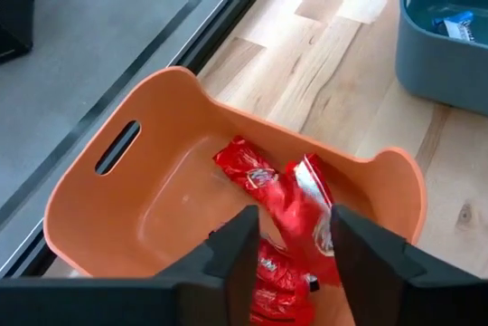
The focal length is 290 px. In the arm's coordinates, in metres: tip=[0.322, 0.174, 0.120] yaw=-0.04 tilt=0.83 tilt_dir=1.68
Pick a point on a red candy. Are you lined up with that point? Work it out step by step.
Red candy: pixel (304, 213)
Where the gripper would land if lowered straight down: (307, 255)
Offset right in the picture ≈ 0.000 m
Offset up in the picture ≈ 0.026 m
Picture right, in the arm's axes = (cos(yaw), sin(yaw)) = (cos(-0.04), sin(-0.04)) = (0.999, -0.040)
Picture up, in the arm's axes = (-sin(yaw), cos(yaw)) = (0.040, 0.999)
Move = offset right × picture right + offset up × picture up = 0.000 × (0.999, -0.040) + 0.026 × (0.040, 0.999) = (0.001, 0.026) m
New position = tip + move = (0.322, 0.174) + (0.001, 0.026) = (0.323, 0.200) m
Length of the move = √(0.001² + 0.026²) = 0.026 m
Lined up (within 0.02 m)? 0.026 ≥ 0.02, so no
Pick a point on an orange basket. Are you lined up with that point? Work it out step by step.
Orange basket: pixel (149, 189)
Where the gripper would land if lowered straight down: (307, 255)
Offset right in the picture ≈ -0.130 m
Offset up in the picture ≈ 0.061 m
Picture right, in the arm's axes = (cos(yaw), sin(yaw)) = (cos(-0.04), sin(-0.04)) = (0.999, -0.040)
Picture up, in the arm's axes = (-sin(yaw), cos(yaw)) = (0.040, 0.999)
Move = offset right × picture right + offset up × picture up = -0.130 × (0.999, -0.040) + 0.061 × (0.040, 0.999) = (-0.127, 0.066) m
New position = tip + move = (0.322, 0.174) + (-0.127, 0.066) = (0.195, 0.240) m
Length of the move = √((-0.127)² + 0.066²) = 0.143 m
Lined up (within 0.02 m)? 0.143 ≥ 0.02, so no
